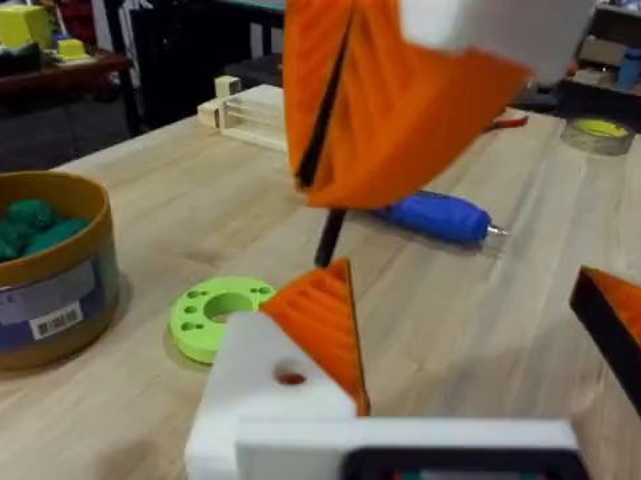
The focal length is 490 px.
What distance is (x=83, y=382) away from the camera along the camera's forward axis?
35.4 centimetres

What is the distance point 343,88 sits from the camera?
10.9 cm

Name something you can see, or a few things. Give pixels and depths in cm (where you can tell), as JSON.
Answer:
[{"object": "white holder", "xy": [243, 392], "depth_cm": 15.0}, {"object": "thin black pin", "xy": [327, 246]}]

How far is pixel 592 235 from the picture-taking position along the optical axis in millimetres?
538

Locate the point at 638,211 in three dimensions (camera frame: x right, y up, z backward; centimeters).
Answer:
(40.1, 3.6, -58.8)

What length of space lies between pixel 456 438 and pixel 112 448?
0.871 feet

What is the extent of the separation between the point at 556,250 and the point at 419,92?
48.7cm

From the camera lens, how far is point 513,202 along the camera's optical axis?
0.601 metres

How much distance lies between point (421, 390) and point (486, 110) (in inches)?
11.62

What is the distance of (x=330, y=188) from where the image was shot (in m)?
0.113

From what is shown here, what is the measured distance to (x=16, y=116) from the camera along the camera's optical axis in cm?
317.8

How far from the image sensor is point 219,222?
21.25 inches

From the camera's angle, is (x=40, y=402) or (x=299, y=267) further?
(x=299, y=267)

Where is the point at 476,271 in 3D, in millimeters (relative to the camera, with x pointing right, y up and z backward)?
(155, -31, -473)

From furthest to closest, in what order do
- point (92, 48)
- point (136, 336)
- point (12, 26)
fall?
point (92, 48), point (12, 26), point (136, 336)

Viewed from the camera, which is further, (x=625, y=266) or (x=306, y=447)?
(x=625, y=266)

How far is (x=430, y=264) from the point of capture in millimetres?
483

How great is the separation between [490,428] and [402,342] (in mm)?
276
